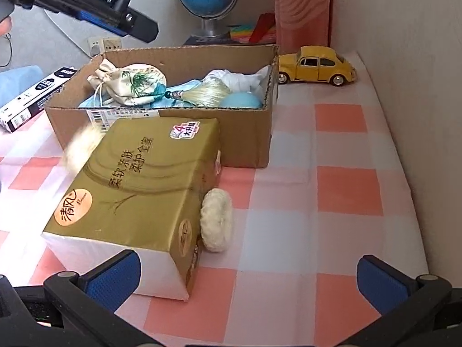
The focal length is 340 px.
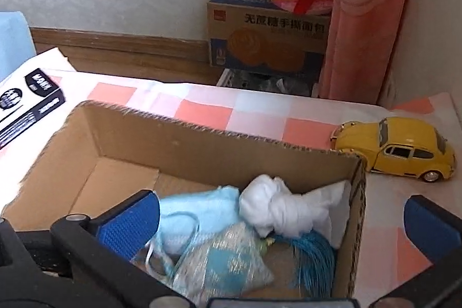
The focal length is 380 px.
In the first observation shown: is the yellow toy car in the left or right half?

Right

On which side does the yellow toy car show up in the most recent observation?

Right

